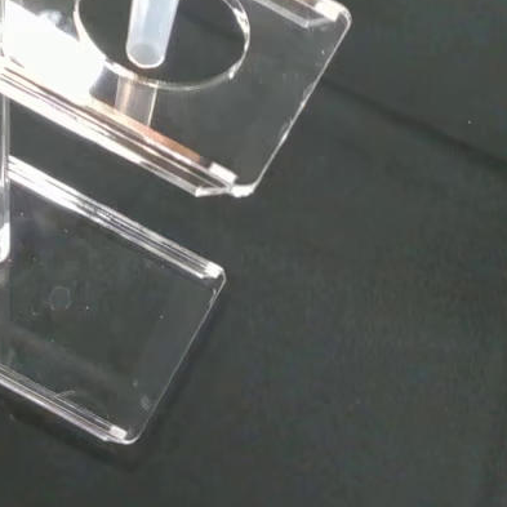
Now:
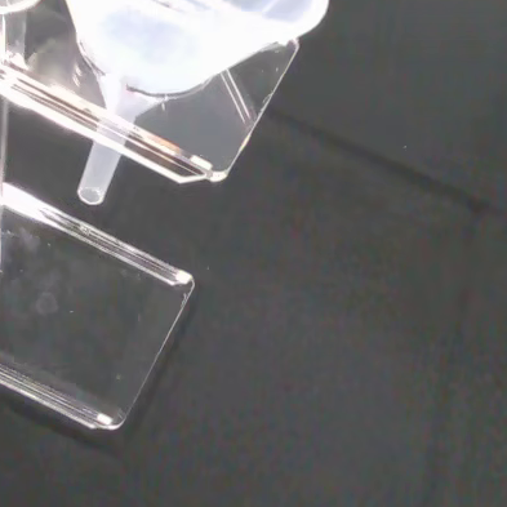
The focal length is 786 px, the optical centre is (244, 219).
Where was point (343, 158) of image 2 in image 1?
[398, 133]
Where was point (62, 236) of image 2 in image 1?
[81, 221]
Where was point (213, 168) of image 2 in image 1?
[237, 180]
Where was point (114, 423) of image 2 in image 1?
[129, 437]
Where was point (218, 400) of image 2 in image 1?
[248, 411]
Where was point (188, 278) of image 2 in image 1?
[219, 271]
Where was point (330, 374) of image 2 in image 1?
[375, 384]
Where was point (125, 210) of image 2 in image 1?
[153, 191]
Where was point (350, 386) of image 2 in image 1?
[397, 398]
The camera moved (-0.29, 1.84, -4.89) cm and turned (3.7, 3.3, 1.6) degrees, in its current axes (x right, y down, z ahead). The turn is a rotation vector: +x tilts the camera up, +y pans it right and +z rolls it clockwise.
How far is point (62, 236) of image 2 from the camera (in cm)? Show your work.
Match in image 1: (81, 221)
Lens distortion: small
Without the rotation = (81, 221) rotated by (-3.7, -3.3, -1.6) degrees = (34, 277)
Disparity in y = 277 - 236 = 41 px
Pixels from centre = 277 - 219 = 58 px
Depth = (focal length * move down - pixels from centre * move ahead) / disparity = (786 * 1.84 - 58 * (-4.89)) / 41 = (1446.24 - (-283.62)) / 41 = 1729.86 / 41 = 42.2 cm
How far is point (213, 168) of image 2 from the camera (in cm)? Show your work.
Match in image 1: (237, 180)
Lens distortion: small
Without the rotation = (237, 180) rotated by (-3.7, -3.3, -1.6) degrees = (191, 232)
Disparity in y = 232 - 168 = 64 px
Pixels from centre = 232 - 219 = 13 px
Depth = (focal length * move down - pixels from centre * move ahead) / disparity = (786 * 1.84 - 13 * (-4.89)) / 64 = (1446.24 - (-63.57)) / 64 = 1509.81 / 64 = 23.6 cm
